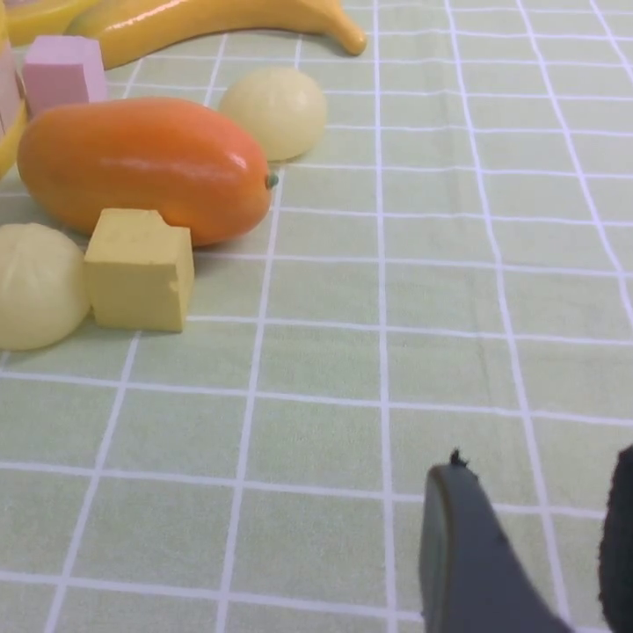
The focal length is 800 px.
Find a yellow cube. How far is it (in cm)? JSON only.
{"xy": [138, 251], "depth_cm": 28.8}
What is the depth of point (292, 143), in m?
0.385
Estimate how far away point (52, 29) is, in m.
0.464
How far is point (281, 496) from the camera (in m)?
0.249
